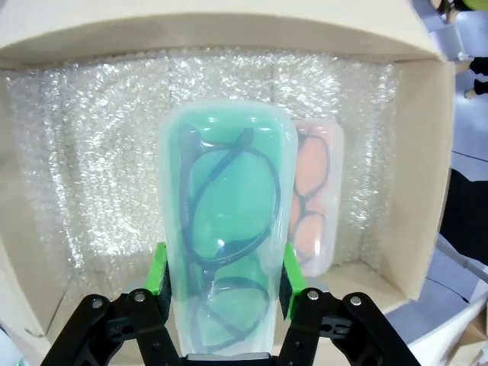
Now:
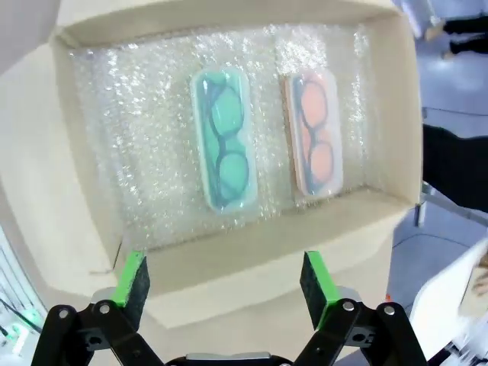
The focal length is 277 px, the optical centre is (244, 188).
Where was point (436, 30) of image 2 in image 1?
[462, 67]
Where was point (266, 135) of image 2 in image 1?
hidden
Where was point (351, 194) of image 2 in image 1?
[341, 268]
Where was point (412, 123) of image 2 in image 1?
[431, 205]
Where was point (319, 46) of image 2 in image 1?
[331, 88]
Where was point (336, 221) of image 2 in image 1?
hidden
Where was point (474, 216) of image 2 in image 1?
[470, 266]
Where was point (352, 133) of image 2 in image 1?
[355, 200]
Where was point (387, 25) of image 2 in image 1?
[424, 72]
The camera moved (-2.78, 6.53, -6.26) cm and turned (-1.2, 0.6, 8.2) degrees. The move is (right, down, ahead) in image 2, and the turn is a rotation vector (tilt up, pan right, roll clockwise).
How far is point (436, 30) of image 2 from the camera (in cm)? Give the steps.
Match in image 1: (462, 67)
Lens distortion: too large to triangulate
Depth ≈ 134.3 cm
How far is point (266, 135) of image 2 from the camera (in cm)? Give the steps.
Match in image 1: hidden, so can't triangulate
Depth ≈ 32.8 cm
